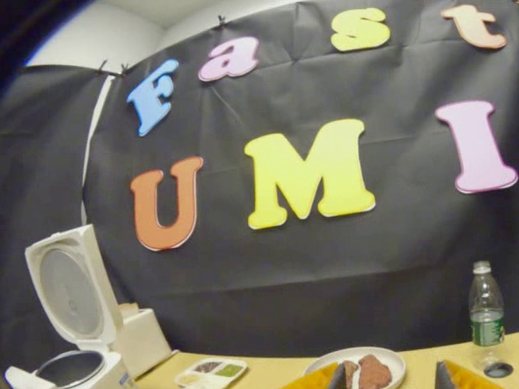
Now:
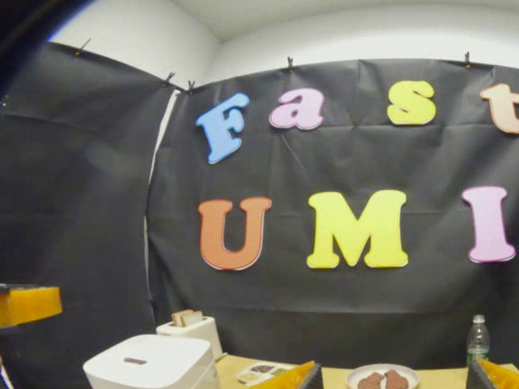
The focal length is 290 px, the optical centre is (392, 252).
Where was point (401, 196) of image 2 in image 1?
[357, 125]
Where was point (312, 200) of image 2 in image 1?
[249, 147]
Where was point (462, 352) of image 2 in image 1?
[464, 320]
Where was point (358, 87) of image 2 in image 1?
[296, 25]
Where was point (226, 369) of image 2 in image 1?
[169, 371]
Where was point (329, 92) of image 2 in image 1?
[263, 36]
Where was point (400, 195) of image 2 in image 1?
[356, 124]
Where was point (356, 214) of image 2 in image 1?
[302, 154]
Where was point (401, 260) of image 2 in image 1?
[366, 202]
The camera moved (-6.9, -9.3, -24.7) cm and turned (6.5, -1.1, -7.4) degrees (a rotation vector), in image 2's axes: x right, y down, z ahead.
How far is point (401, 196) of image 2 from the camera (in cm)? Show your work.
Match in image 1: (357, 125)
Lens distortion: too large to triangulate
Estimated depth ≈ 102.0 cm
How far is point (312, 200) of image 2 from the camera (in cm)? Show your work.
Match in image 1: (249, 147)
Lens distortion: too large to triangulate
Estimated depth ≈ 101.4 cm
